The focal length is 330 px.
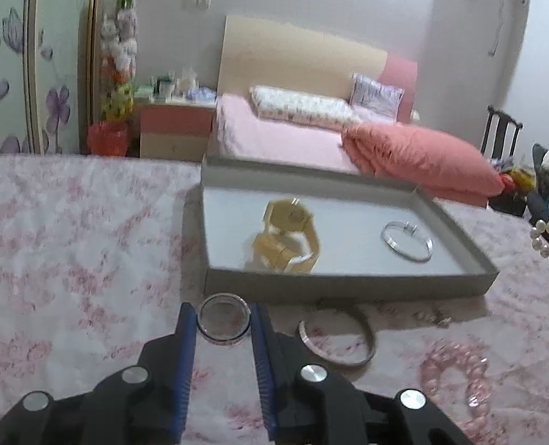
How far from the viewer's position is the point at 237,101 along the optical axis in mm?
1962

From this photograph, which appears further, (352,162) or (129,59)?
(129,59)

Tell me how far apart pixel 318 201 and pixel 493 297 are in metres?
0.26

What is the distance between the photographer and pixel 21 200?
0.28 m

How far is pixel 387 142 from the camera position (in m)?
1.24

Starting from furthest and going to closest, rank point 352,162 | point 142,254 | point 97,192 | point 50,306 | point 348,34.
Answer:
point 348,34 > point 352,162 > point 97,192 > point 142,254 > point 50,306

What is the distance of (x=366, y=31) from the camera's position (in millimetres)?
2011

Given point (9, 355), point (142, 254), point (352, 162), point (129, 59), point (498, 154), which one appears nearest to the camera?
point (9, 355)

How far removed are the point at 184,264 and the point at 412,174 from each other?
3.808 ft

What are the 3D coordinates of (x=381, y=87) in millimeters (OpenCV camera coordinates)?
(779, -946, 2106)

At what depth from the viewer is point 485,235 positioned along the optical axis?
465 millimetres

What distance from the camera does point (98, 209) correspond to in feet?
1.00

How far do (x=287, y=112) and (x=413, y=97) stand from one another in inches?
46.54

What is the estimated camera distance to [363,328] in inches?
9.82

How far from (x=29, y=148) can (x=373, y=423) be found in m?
1.63

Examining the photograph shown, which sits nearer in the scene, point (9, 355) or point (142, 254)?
point (9, 355)

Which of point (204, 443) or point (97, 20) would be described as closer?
point (204, 443)

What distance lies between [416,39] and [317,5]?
830mm

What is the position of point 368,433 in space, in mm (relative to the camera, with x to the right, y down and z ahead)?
(24, 49, 64)

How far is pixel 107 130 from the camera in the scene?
5.572 ft

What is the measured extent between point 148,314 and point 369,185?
347 millimetres

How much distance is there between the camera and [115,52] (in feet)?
5.26

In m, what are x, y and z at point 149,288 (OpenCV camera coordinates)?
(-0.095, 0.050, 0.235)
